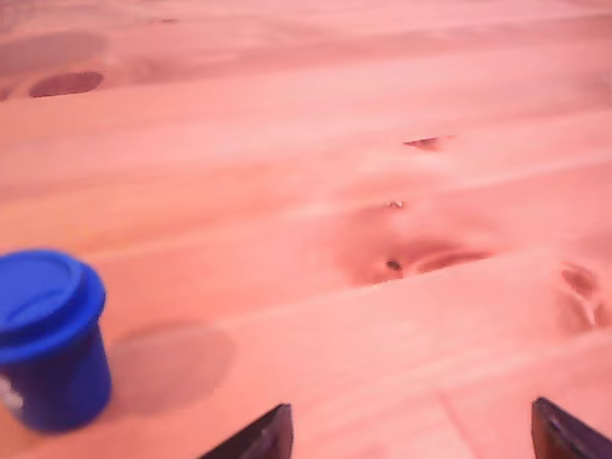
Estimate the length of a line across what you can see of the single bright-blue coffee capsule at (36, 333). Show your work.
Real size ≈ 4.6 cm
Edge pixels: (36, 250), (36, 430)
Size in pixels = 430 − 250 = 180 px
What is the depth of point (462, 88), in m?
0.337
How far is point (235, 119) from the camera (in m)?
0.295
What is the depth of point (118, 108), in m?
0.295
